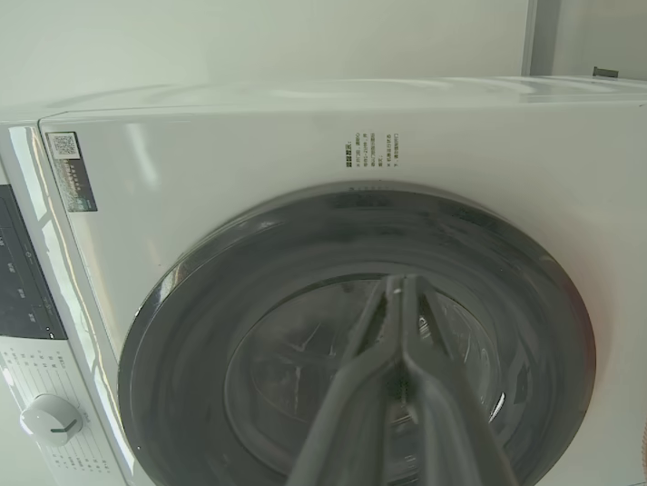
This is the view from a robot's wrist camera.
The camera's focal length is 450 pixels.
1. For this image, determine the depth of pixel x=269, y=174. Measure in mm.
roughly 414mm
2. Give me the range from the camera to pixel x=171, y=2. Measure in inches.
roughly 38.3in
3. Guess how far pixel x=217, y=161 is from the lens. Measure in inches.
roughly 16.3in
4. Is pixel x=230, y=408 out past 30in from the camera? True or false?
false
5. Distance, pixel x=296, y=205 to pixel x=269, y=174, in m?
roughly 0.039m
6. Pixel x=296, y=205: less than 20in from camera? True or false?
true
